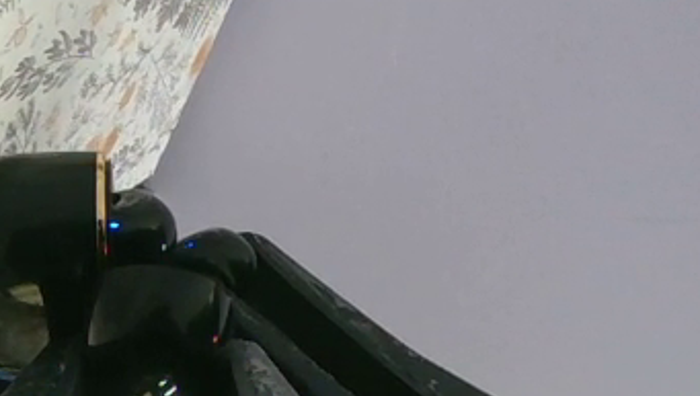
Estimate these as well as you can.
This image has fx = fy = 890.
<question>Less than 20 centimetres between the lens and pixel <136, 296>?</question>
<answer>yep</answer>
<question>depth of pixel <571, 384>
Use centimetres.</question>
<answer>About 86.4 centimetres.</answer>
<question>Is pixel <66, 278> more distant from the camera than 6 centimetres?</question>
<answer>yep</answer>
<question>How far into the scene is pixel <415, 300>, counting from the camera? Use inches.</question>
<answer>33.7 inches or so.</answer>
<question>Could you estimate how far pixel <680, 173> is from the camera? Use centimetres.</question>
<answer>About 80.7 centimetres from the camera.</answer>
